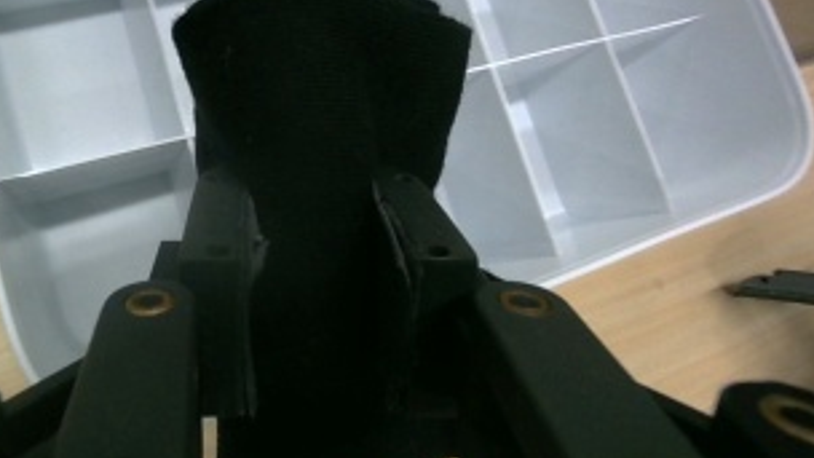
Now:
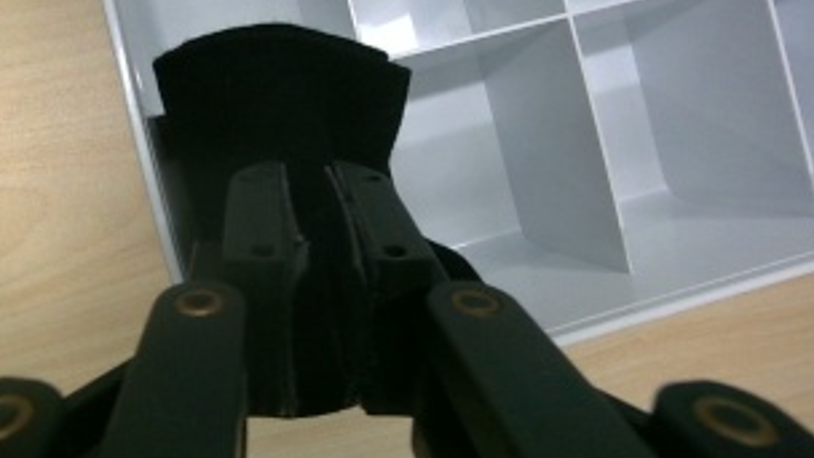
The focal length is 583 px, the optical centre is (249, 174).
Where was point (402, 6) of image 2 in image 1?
hidden
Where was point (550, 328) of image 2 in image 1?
hidden
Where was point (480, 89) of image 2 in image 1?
hidden
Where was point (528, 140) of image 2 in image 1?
hidden
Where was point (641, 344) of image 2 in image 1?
hidden
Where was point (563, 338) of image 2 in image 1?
hidden
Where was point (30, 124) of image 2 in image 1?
out of view
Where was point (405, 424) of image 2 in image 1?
out of view
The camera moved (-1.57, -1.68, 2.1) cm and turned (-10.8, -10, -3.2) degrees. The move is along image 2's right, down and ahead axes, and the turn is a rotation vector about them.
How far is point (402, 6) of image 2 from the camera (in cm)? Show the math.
In image 1: hidden, so can't triangulate
Depth by eye ≈ 21.5 cm
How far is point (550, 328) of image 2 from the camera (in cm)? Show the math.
In image 1: hidden, so can't triangulate
Depth by eye ≈ 14.3 cm
